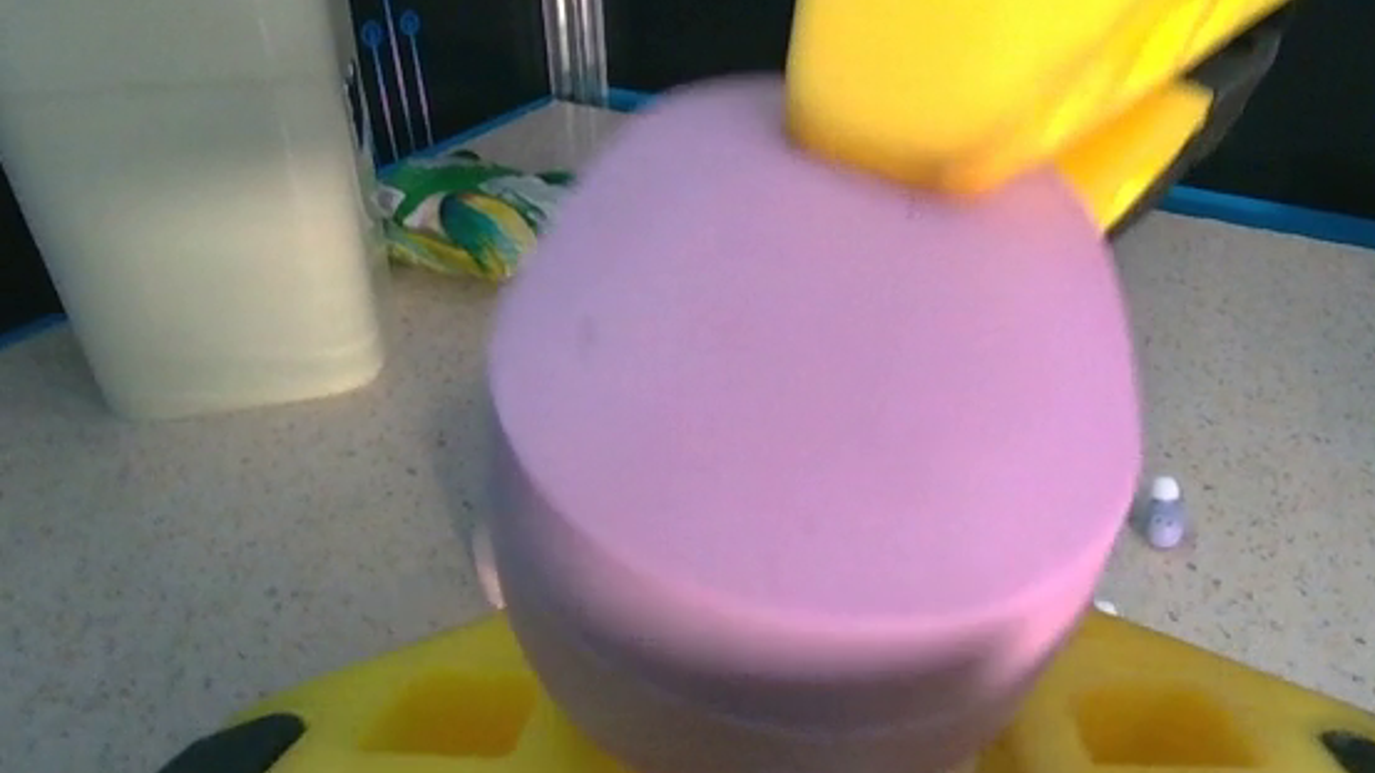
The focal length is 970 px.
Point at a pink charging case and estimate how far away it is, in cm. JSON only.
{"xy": [814, 403], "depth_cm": 5.5}
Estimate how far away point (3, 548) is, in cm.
35.5
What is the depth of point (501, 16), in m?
0.808
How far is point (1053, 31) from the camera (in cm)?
6.8
